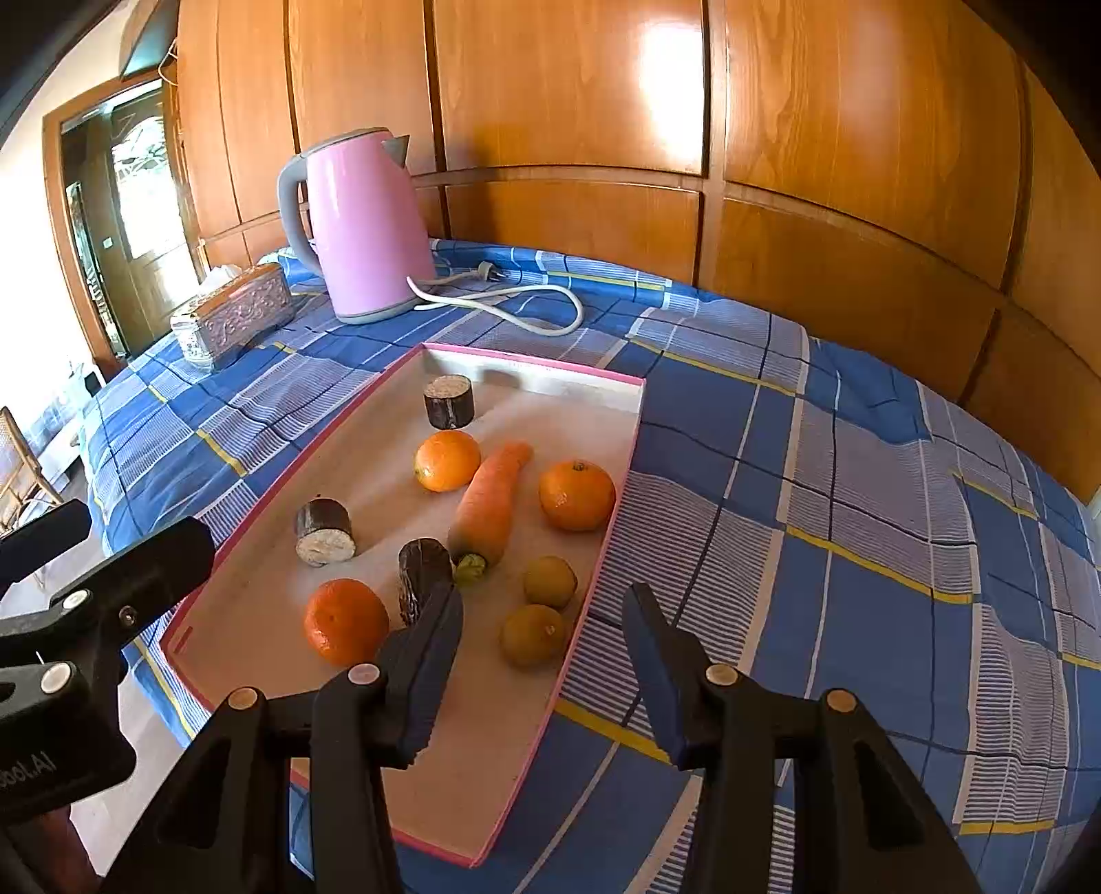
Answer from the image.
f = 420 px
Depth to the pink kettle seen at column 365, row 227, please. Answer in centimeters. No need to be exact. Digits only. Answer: 39
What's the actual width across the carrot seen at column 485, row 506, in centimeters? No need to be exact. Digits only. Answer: 3
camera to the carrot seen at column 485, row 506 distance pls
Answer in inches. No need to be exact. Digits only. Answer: 8
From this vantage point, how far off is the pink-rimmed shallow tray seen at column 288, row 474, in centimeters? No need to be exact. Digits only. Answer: 23
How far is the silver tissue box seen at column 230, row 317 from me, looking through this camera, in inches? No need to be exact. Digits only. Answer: 17
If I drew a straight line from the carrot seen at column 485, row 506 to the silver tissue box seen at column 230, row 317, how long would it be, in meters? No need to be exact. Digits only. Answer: 0.51
